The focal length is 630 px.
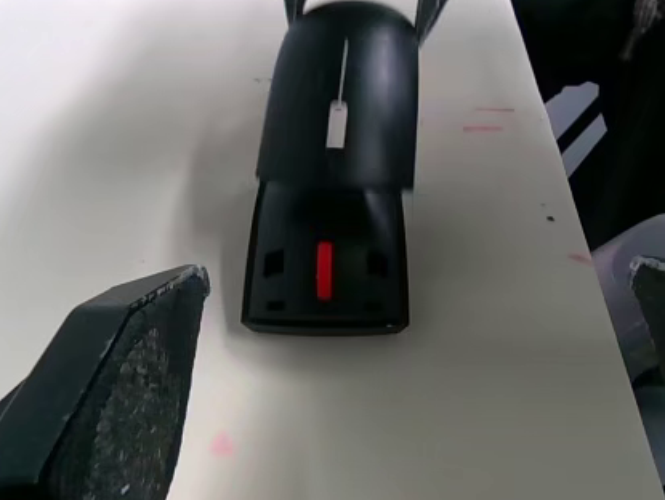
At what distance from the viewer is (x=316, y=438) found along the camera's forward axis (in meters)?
0.194

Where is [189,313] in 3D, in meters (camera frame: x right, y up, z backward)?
(-0.021, -0.009, -0.097)

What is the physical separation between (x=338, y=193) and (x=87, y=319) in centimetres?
14.5

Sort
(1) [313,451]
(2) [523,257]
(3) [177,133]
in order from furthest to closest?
(3) [177,133] > (2) [523,257] > (1) [313,451]

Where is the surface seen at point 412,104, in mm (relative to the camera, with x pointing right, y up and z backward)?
(30, 53, -229)

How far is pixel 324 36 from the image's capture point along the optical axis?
9.11 inches

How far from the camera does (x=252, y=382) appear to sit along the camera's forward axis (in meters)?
0.211

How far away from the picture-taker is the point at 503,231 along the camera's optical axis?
0.259 metres

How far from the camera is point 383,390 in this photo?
0.206m

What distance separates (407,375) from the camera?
20.9 cm

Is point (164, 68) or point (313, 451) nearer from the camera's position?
point (313, 451)

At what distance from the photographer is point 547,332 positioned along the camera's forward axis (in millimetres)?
220

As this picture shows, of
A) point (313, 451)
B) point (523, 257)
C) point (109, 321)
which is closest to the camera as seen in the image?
point (109, 321)

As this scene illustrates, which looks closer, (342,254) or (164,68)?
(342,254)

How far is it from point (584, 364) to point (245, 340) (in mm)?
116

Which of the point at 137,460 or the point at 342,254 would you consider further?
the point at 342,254

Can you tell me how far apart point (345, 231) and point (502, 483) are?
9.6 cm

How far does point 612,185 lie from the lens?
0.866 metres

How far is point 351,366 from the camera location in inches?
8.39

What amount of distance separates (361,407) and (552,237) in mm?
112

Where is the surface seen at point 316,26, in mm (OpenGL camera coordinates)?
(-6, 84, -235)

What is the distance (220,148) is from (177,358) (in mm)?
229

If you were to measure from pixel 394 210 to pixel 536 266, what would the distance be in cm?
6.0
